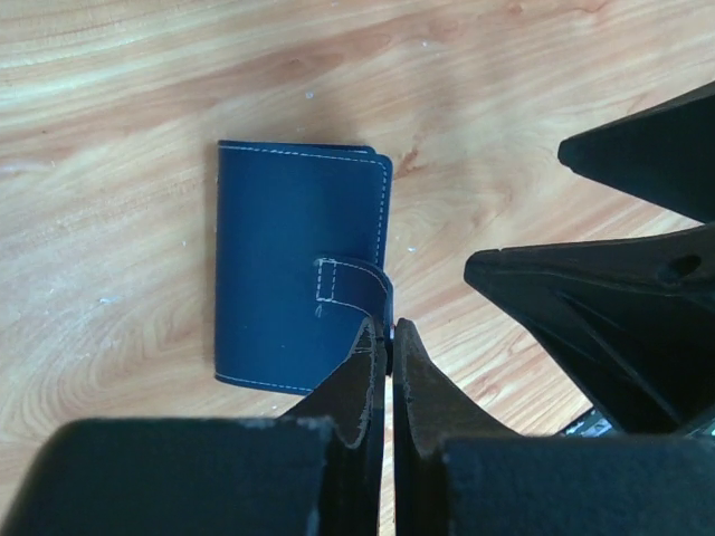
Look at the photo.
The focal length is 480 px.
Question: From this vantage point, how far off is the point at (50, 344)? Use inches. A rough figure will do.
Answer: 8 inches

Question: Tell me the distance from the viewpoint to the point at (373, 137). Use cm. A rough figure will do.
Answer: 24 centimetres

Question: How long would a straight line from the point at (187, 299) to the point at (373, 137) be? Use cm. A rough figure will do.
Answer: 12 centimetres

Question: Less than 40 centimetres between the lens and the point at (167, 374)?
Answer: yes

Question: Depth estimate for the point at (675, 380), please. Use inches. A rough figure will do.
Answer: 5 inches

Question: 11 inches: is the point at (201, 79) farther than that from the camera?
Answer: no

